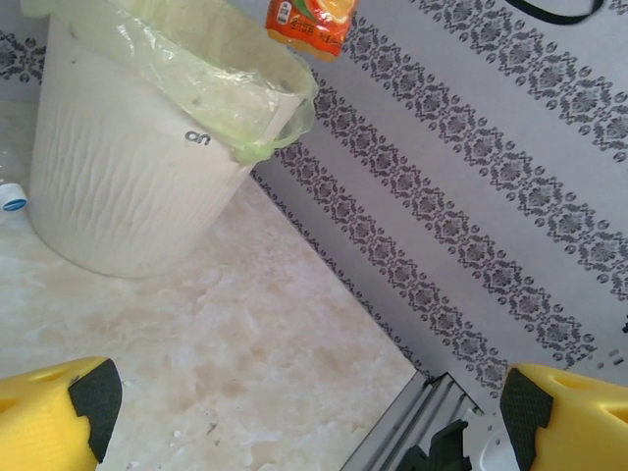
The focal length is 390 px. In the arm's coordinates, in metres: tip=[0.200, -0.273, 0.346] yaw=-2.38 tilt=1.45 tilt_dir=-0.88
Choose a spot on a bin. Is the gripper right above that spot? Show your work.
Bin: pixel (127, 187)
Where the gripper would land: below the picture
Gap right in the picture ≈ -0.102 m
Gap up in the picture ≈ 0.278 m
Picture right, in the arm's axes = (cos(yaw), sin(yaw)) = (cos(-2.38), sin(-2.38)) = (-0.724, -0.690)
Picture up, in the arm's axes = (-sin(yaw), cos(yaw)) = (0.690, -0.724)
Move = gap right * picture right + gap up * picture up = -0.102 * (-0.724, -0.690) + 0.278 * (0.690, -0.724) = (0.266, -0.131) m
Target = tip + move = (0.200, -0.273) + (0.266, -0.131) = (0.466, -0.404) m
Distance to move = sqrt(0.266^2 + (-0.131)^2) = 0.297 m
Lined up (within 0.02 m)? 0.297 >= 0.02, so no
